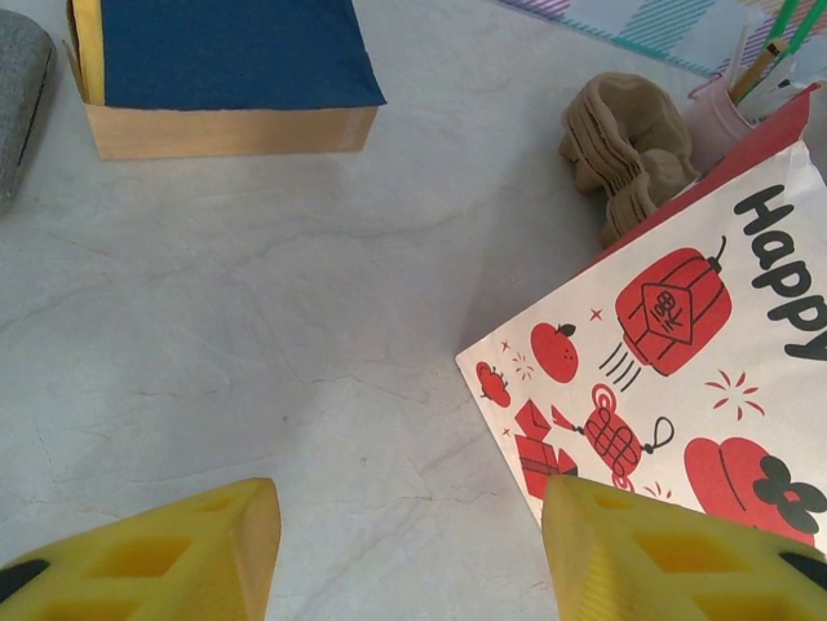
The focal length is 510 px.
Input: Would 26 inches of travel straight ahead put the fingertips short of the grey case at column 27, row 48?
Options: Yes | No
Output: No
Input: Based on this photo, does the end effector appear left of the grey case at column 27, row 48?
Options: Yes | No
Output: No
